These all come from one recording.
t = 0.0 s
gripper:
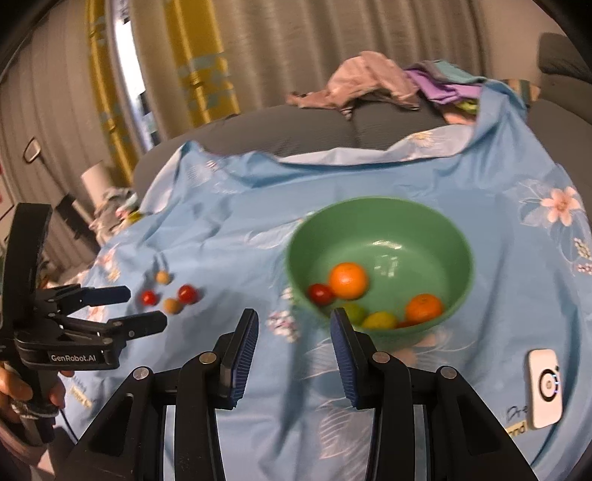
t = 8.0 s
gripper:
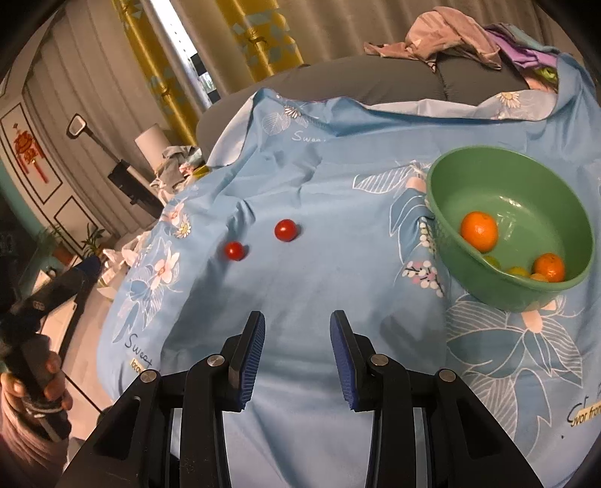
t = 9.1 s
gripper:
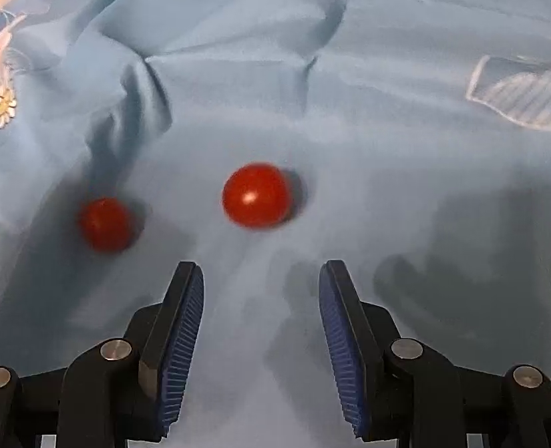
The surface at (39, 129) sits 24.2 cm from the camera.
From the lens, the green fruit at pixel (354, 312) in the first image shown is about 23.1 cm away.
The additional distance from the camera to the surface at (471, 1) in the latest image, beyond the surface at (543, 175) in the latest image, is 7.1 cm.
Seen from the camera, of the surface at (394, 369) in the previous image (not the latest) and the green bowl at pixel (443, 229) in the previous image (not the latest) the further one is the green bowl at pixel (443, 229) in the previous image (not the latest).
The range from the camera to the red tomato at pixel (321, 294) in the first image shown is 26.6 cm.
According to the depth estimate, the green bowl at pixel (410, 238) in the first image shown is 29.3 cm from the camera.
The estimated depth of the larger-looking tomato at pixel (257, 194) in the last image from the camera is 18.2 cm.
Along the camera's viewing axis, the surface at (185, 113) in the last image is 24.0 cm out.
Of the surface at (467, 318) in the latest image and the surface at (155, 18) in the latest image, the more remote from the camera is the surface at (155, 18) in the latest image.
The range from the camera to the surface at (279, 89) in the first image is 88.6 cm.
